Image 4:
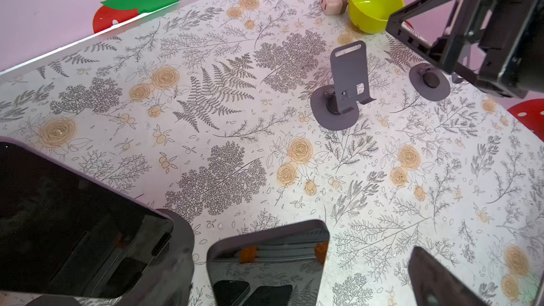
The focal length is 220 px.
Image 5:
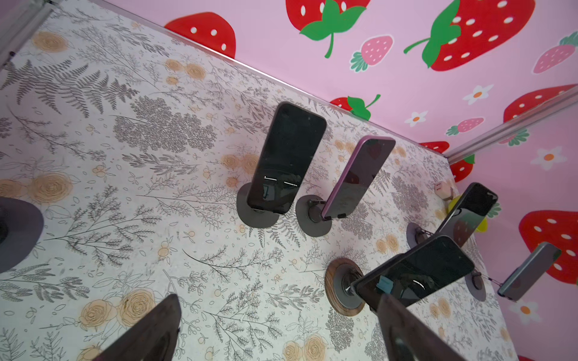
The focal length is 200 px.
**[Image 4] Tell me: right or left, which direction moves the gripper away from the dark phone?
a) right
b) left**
a

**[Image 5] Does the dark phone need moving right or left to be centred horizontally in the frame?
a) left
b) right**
a

